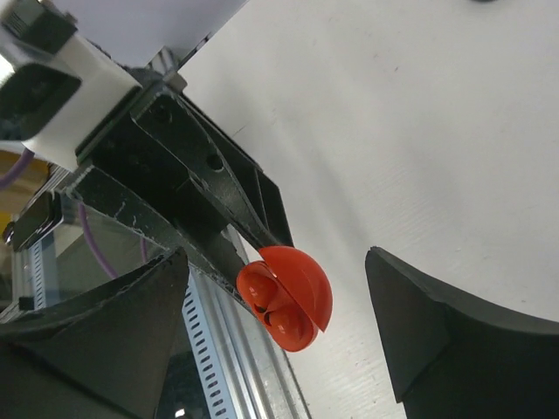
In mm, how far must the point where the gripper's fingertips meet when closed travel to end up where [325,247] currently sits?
240

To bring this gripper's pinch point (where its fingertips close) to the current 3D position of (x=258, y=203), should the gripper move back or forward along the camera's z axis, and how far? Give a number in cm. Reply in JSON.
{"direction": "forward", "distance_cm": 4.8}

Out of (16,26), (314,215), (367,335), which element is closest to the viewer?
(16,26)

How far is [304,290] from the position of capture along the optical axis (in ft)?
0.479

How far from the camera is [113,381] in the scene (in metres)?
0.082

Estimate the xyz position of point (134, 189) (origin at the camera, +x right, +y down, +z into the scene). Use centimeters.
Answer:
(-7.6, -1.1, 17.6)

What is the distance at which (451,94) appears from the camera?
1.145ft

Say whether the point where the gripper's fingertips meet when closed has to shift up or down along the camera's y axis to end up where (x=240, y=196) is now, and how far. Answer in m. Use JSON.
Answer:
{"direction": "up", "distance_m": 0.025}

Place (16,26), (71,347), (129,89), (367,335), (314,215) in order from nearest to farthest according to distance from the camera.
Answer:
(71,347) < (16,26) < (129,89) < (367,335) < (314,215)

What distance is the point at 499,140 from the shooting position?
0.317m

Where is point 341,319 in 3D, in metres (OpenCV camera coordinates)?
(0.063, 0.113, 0.356)

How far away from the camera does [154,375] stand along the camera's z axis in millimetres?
108

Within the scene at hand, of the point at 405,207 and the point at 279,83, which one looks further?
the point at 279,83

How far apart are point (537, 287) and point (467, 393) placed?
27.1 cm

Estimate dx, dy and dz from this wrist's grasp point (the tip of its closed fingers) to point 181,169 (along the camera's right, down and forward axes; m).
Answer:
(-0.055, -0.041, 0.042)

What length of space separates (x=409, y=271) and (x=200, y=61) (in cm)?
57.0

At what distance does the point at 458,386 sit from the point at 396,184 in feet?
0.996

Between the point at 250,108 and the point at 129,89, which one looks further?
the point at 250,108

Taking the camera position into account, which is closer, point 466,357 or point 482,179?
point 466,357

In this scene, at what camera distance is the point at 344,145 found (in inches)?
15.73

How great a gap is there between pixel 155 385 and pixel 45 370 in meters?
0.059

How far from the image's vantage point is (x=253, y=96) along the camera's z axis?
1.617 feet

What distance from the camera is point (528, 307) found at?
0.278m

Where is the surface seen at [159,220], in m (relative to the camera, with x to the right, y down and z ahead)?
(-0.063, 0.004, 0.175)

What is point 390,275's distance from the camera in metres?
0.117

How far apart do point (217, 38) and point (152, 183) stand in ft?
1.535

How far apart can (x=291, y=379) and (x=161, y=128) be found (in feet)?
1.026
